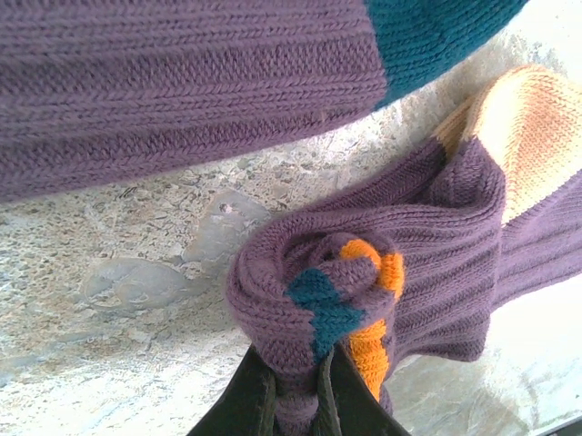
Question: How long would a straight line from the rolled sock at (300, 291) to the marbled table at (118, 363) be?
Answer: roughly 0.056 metres

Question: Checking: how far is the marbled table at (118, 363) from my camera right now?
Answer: It's roughly 0.092 metres from the lens.

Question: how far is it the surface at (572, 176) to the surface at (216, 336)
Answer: Approximately 0.116 metres.

